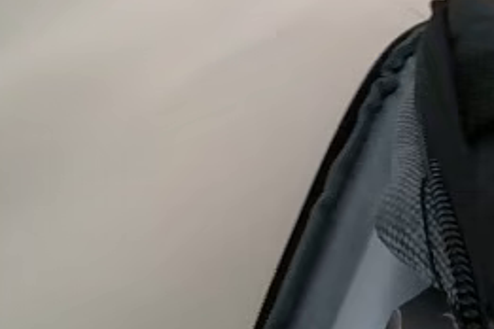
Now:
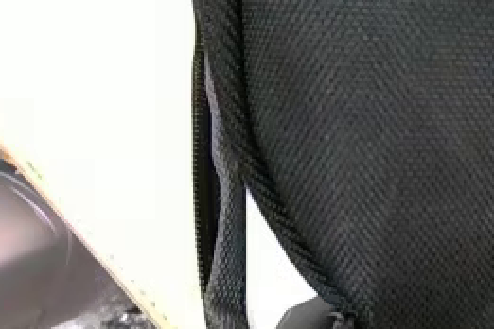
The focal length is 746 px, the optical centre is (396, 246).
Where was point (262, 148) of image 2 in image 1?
moved
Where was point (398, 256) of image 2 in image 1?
moved
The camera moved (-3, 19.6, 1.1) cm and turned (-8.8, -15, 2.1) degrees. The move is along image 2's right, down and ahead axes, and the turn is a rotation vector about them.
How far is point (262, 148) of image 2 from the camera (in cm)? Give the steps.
In image 1: it moved, so can't triangulate
Depth ≈ 8.4 cm
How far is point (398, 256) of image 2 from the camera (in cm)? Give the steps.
In image 1: it moved, so can't triangulate
Depth ≈ 8.8 cm
